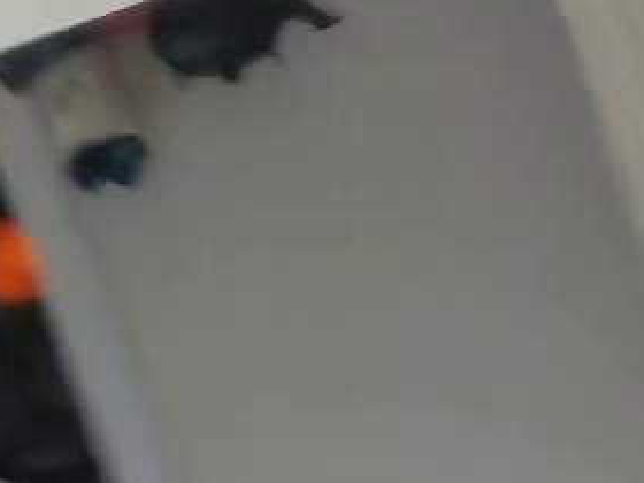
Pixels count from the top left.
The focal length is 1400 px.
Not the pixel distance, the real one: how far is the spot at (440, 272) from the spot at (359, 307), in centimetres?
9.2
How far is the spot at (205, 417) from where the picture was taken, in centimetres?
150.8
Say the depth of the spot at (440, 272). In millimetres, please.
1487
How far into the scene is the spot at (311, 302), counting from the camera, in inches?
58.9
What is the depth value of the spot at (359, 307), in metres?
1.493
